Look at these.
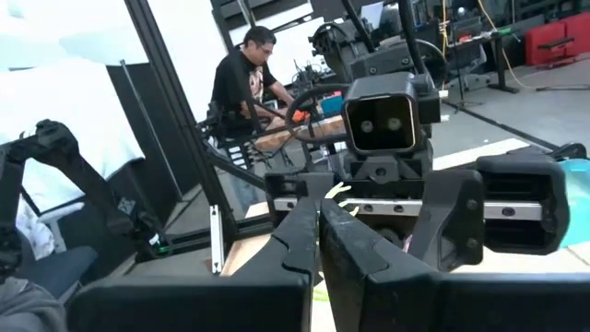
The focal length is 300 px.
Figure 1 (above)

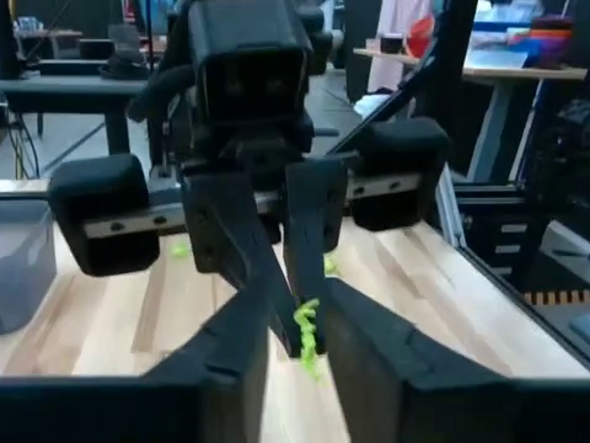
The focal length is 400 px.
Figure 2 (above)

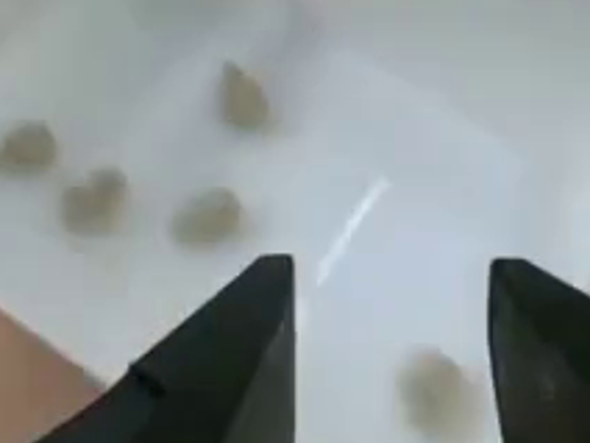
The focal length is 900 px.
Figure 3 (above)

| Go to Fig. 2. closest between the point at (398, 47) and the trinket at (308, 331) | the trinket at (308, 331) |
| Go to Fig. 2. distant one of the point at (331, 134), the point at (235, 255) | the point at (331, 134) |
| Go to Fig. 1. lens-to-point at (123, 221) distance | 2.3 ft |
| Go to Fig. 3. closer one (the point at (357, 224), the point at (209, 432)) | the point at (209, 432) |
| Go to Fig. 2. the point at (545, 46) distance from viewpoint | 6.4 ft |
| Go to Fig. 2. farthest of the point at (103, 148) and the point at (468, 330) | the point at (103, 148) |
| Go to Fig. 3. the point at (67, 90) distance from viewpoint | 0.9 ft |
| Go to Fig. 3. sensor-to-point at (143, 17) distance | 0.9 ft |
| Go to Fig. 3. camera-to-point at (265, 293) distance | 0.3 ft |
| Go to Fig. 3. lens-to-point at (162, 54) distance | 0.9 ft |
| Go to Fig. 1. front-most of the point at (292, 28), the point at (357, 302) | the point at (357, 302) |
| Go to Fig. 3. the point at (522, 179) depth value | 0.9 ft |
